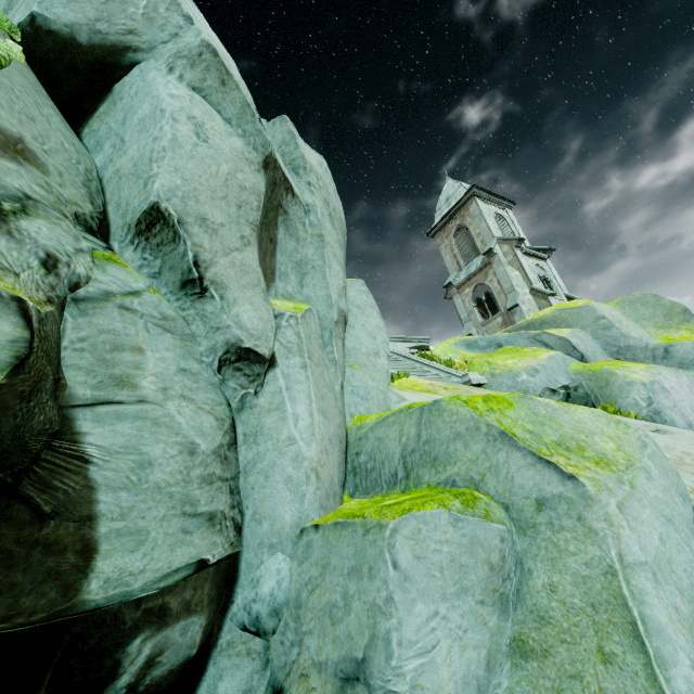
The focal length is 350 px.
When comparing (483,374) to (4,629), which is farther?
(483,374)

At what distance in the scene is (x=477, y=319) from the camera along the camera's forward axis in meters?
26.7

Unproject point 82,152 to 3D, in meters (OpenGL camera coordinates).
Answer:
(-2.08, 1.53, -2.74)

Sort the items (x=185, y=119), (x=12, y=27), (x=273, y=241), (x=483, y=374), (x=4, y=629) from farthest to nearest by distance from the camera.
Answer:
(x=483, y=374), (x=273, y=241), (x=185, y=119), (x=12, y=27), (x=4, y=629)

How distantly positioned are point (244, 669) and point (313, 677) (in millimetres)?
652

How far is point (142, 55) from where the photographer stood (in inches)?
118

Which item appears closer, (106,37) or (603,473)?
(603,473)

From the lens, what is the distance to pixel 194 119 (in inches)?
113

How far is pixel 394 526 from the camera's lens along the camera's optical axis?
6.83ft

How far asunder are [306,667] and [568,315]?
17765mm

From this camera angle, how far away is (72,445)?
1729 mm

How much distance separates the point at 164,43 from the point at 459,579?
15.4ft

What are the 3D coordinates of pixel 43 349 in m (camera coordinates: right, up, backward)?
(-1.24, -0.01, -1.42)

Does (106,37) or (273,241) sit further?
(273,241)

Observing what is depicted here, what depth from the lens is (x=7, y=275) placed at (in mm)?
1433

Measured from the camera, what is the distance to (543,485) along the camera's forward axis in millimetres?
2383

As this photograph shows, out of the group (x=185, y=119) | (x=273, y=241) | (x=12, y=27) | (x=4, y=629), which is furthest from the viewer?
(x=273, y=241)

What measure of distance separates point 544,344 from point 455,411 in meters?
13.4

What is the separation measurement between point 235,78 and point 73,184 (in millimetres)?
1780

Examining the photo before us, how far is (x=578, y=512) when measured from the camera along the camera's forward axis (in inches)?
87.2

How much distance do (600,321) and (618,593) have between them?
16.4 m

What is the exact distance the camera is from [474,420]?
2.87 meters

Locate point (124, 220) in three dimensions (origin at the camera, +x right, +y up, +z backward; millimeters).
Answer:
(-1683, 954, -2621)
